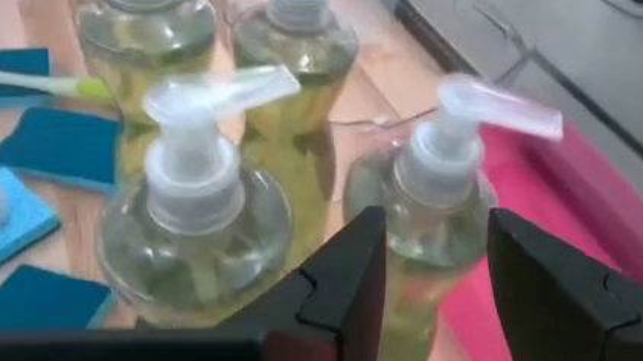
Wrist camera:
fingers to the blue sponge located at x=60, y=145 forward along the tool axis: 28.8 cm
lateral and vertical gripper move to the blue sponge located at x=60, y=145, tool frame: left 28.9 cm, down 9.2 cm
